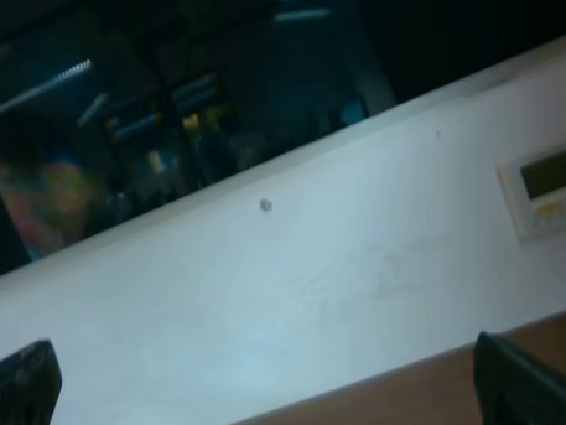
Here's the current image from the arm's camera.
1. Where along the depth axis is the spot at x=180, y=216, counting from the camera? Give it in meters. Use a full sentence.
Along the camera's viewing axis, the spot at x=180, y=216 is 0.634 meters out.
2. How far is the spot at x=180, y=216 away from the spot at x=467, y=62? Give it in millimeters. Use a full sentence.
distance from the spot at x=180, y=216 to the spot at x=467, y=62 is roughly 498 millimeters
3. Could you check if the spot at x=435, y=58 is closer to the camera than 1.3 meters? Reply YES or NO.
YES.
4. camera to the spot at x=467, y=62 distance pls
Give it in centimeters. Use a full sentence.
The spot at x=467, y=62 sits 62.4 centimeters from the camera.
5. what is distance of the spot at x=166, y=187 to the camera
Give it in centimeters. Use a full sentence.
The spot at x=166, y=187 lies at roughly 65.7 centimeters from the camera.
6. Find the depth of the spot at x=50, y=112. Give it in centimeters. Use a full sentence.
Seen from the camera, the spot at x=50, y=112 lies at a depth of 64.2 centimeters.
